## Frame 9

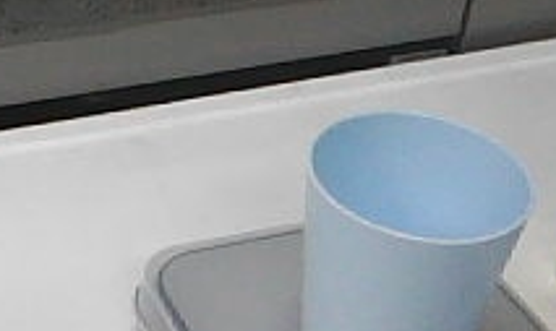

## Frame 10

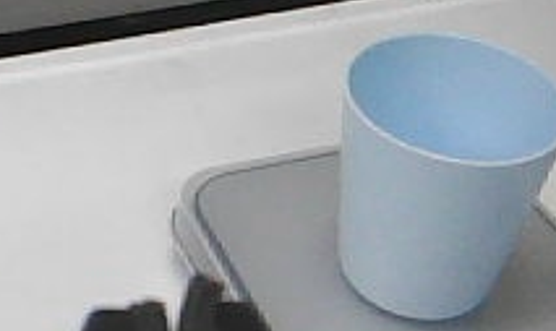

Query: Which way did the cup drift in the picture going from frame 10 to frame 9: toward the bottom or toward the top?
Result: Toward the bottom
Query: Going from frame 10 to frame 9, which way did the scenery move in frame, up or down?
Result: Down
